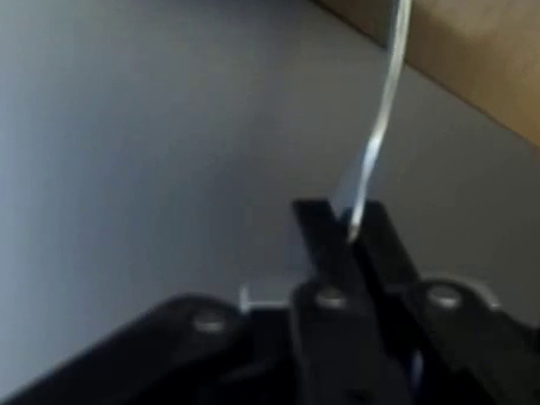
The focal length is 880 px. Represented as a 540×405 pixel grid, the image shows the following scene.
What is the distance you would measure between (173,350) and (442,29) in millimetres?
152

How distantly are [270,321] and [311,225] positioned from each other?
31 mm

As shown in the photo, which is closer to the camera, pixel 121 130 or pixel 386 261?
pixel 386 261

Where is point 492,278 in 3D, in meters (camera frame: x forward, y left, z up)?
(0.238, -0.058, -0.020)

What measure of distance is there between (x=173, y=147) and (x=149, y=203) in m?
0.01

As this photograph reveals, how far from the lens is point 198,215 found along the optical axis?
21.6 cm

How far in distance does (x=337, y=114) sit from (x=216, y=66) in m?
0.03

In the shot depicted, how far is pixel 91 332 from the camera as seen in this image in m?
0.21

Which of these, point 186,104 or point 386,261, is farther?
point 186,104

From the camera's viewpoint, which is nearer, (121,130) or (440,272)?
(121,130)

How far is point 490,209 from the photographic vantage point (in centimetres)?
23.5

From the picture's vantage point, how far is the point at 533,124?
249mm

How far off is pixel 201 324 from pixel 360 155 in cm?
11.2

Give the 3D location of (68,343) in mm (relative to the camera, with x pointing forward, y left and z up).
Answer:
(213, 50, -35)

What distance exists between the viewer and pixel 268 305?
0.14 meters

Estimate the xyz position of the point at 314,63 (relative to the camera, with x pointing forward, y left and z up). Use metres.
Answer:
(0.216, -0.011, 0.034)

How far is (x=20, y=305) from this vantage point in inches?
8.22

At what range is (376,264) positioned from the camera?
0.15 meters

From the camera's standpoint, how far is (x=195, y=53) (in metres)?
0.21

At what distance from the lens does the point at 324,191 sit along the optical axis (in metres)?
0.22

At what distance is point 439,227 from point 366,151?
0.03 m

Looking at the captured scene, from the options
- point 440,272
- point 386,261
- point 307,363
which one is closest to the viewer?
point 307,363

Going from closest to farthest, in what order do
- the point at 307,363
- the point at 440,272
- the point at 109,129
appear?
1. the point at 307,363
2. the point at 109,129
3. the point at 440,272
